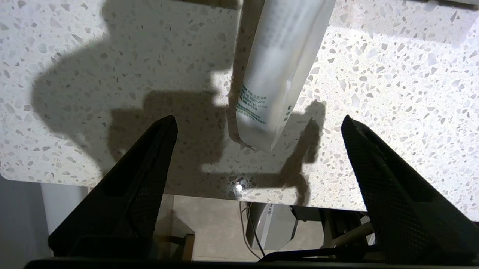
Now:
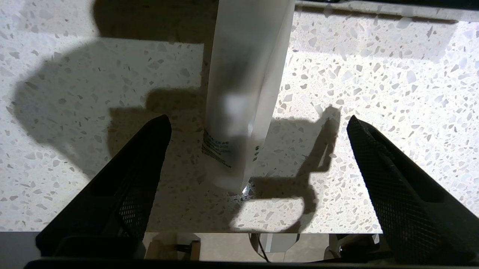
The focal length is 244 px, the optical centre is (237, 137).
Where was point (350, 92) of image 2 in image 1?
[373, 69]
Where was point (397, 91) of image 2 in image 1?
[417, 72]
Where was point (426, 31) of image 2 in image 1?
[450, 15]
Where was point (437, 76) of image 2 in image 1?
[456, 60]
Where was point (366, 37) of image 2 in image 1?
[394, 17]
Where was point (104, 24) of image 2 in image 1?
out of view
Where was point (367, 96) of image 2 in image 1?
[389, 74]
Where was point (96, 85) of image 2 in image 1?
[137, 43]
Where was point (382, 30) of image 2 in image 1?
[409, 12]
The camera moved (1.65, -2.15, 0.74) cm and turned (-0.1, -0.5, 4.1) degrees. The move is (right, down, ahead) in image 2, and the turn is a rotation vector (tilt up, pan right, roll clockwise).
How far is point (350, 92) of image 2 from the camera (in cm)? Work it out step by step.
In image 1: (373, 69)
Lens distortion: small
Without the rotation = (373, 69) rotated by (0.1, 0.5, -4.1) degrees = (371, 59)
Shift in y = 59 − 92 = -33 px
Pixels from centre = 59 − 137 = -78 px
Depth = (focal length × move down − pixels from centre × move ahead) ÷ shift = (244 × (-2.15) − (-78) × 0.74) ÷ (-33) = (-524.6 − (-57.72)) ÷ (-33) = -466.88 ÷ (-33) = 14.1 cm
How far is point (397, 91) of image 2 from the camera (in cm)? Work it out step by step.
In image 1: (417, 72)
Lens distortion: small
Without the rotation = (417, 72) rotated by (0.1, 0.5, -4.1) degrees = (415, 58)
Shift in y = 58 − 91 = -33 px
Pixels from centre = 58 − 137 = -79 px
Depth = (focal length × move down − pixels from centre × move ahead) ÷ shift = (244 × (-2.15) − (-79) × 0.74) ÷ (-33) = (-524.6 − (-58.46)) ÷ (-33) = -466.14 ÷ (-33) = 14.1 cm
